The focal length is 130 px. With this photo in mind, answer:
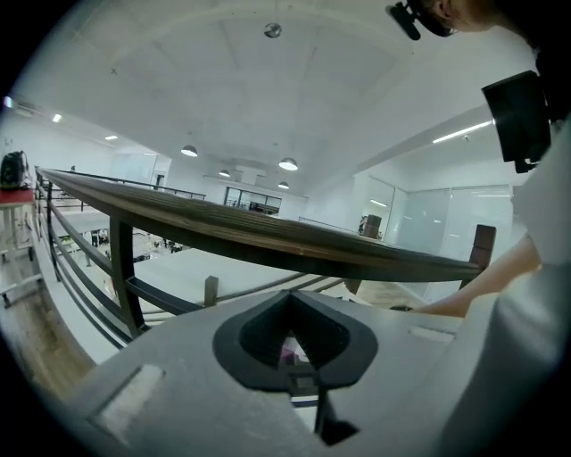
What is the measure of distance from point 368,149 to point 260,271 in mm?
2456

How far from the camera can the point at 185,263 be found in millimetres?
1660

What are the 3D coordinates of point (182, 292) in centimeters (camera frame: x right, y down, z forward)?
(-163.8, 107.3, 167.7)

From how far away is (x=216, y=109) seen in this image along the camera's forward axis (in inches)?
112.61

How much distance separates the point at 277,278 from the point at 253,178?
5.179 metres

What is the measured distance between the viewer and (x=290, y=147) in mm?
4459

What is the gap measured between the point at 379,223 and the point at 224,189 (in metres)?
7.722

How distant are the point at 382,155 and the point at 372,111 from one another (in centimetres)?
103.4

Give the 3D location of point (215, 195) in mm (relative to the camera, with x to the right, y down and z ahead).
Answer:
(-4144, -1660, 7241)

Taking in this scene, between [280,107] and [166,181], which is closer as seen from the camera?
[280,107]

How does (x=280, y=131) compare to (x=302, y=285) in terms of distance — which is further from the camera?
(x=280, y=131)

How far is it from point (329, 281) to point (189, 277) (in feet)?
6.717

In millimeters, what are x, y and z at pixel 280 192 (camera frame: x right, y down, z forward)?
(-331, -1786, 7368)

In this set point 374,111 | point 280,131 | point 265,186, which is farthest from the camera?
point 265,186

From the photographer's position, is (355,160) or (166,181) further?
(166,181)

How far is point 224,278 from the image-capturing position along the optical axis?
169.7cm

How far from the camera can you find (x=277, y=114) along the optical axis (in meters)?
2.971

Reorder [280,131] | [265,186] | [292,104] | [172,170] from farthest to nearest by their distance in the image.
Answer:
[265,186], [172,170], [280,131], [292,104]

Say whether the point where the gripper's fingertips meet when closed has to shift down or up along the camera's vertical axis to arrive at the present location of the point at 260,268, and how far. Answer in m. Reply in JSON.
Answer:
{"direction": "down", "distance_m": 0.528}

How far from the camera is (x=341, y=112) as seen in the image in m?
2.396

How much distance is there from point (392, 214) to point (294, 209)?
17.018ft

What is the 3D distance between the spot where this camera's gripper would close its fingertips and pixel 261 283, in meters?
1.810

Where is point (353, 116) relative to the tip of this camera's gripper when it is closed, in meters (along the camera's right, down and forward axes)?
(1.509, -2.494, 2.262)

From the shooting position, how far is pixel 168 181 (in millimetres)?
4381

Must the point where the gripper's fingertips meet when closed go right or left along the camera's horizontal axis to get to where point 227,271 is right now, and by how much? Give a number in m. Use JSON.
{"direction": "left", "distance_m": 0.807}

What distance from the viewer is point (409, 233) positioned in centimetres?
256.0

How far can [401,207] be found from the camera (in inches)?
111.64
